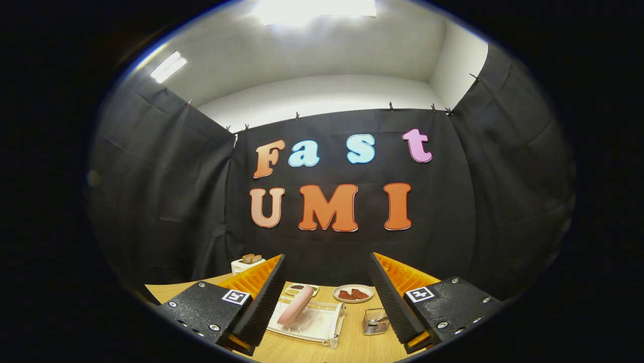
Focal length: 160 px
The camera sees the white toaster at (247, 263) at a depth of 0.638 meters.
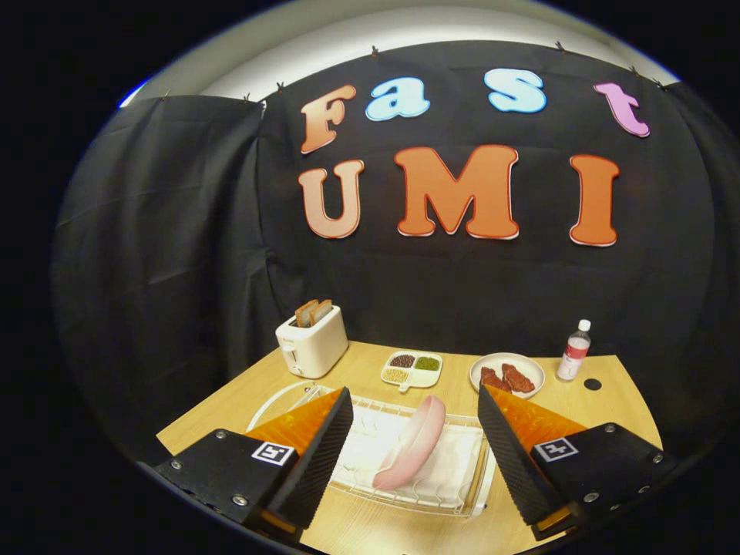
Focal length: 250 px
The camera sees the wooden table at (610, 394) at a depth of 0.311 meters.
